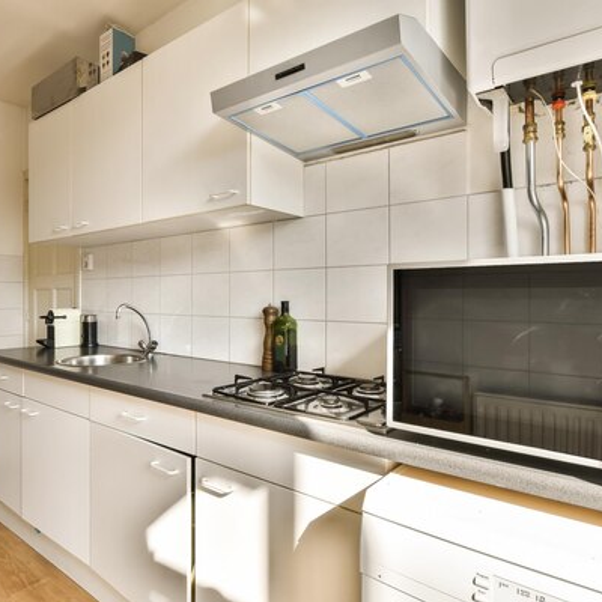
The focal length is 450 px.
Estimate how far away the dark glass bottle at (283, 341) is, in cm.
167.2
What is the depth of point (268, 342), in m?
1.715
